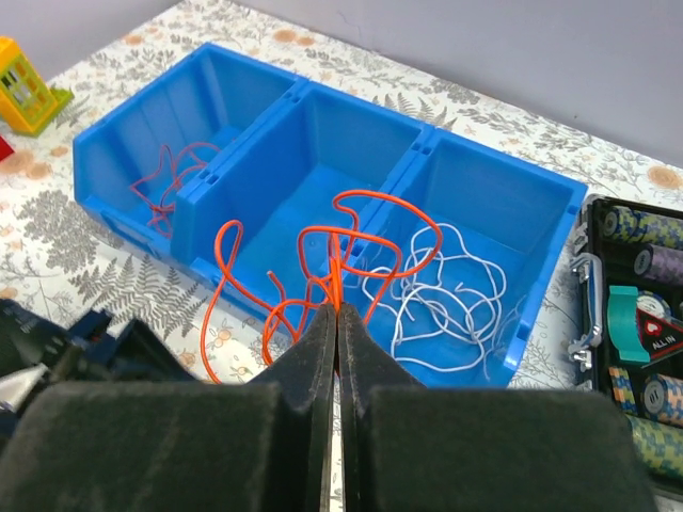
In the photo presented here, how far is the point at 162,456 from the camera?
30mm

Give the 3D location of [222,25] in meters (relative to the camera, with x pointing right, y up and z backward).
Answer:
(-0.211, 0.417, -0.734)

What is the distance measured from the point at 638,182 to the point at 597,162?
5.5 centimetres

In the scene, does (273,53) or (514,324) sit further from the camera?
(273,53)

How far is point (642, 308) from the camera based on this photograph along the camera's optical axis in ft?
1.346

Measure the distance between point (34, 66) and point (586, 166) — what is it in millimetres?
863

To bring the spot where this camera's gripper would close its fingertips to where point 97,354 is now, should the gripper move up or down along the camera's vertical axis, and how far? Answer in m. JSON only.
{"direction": "down", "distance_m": 0.028}

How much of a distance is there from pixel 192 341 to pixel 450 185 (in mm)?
314

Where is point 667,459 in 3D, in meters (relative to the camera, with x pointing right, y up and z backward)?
(0.251, -0.153, -0.320)

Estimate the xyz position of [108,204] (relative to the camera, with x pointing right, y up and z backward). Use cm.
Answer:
(-24.9, 6.0, -44.4)

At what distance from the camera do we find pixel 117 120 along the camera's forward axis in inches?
17.09

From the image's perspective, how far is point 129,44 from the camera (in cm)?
70.5

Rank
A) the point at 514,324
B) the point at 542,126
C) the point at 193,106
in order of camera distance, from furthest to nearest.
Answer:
the point at 542,126 > the point at 193,106 > the point at 514,324

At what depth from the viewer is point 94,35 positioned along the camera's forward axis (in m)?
0.727

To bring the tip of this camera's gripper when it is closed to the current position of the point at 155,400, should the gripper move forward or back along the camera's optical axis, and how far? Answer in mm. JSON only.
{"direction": "back", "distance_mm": 116}

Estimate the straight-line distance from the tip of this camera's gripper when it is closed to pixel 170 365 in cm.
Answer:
18.9

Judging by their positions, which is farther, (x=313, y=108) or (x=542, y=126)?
(x=542, y=126)

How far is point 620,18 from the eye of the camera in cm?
47.4

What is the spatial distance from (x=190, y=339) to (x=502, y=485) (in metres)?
0.428

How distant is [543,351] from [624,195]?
10.10 inches

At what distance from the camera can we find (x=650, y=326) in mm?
403

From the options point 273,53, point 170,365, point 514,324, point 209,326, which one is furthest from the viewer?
point 273,53

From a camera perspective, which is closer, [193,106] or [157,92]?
[157,92]

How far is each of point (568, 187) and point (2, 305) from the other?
0.430m

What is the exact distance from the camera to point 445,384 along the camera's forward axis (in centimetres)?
38.8

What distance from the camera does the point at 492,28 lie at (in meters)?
0.556

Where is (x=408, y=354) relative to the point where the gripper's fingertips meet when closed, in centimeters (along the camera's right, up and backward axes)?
(6.5, -7.2, -25.6)
